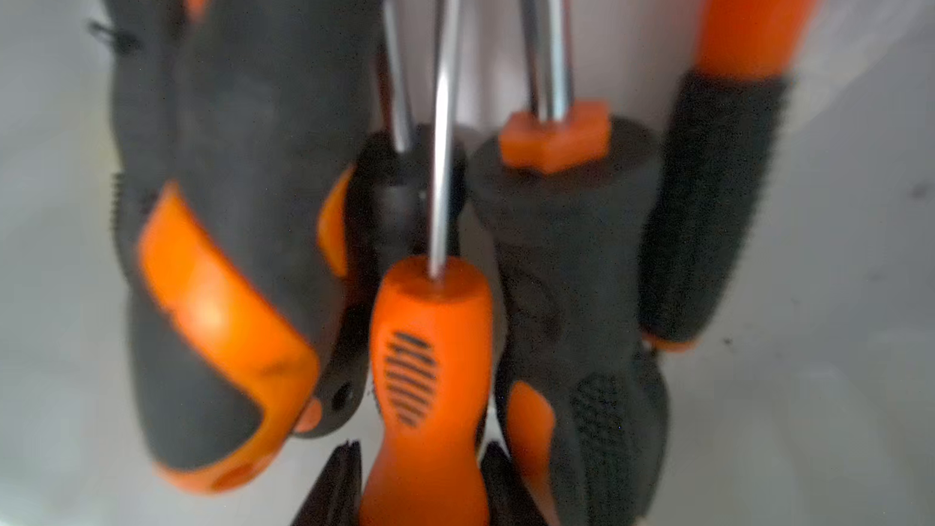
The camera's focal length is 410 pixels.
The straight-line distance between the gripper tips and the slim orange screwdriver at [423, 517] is 0.03 m.
